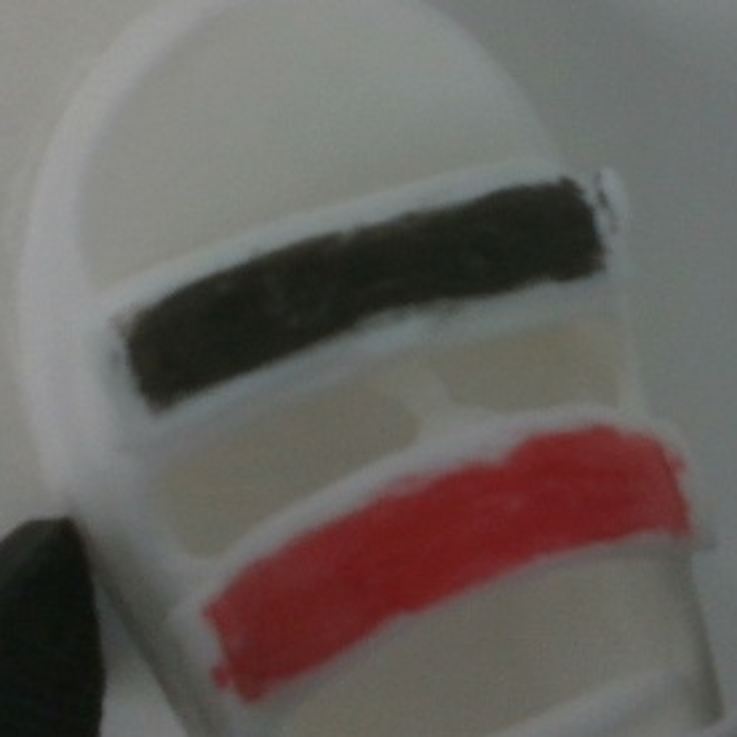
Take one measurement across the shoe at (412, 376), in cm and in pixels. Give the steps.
Real size: about 6.4 cm
Endpoints: (44, 468), (627, 324)
Apparent size = sqrt((627 - 44)^2 + (468 - 324)^2) = 601 px
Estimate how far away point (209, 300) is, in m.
0.094
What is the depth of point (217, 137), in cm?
11.6
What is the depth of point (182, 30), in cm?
11.8
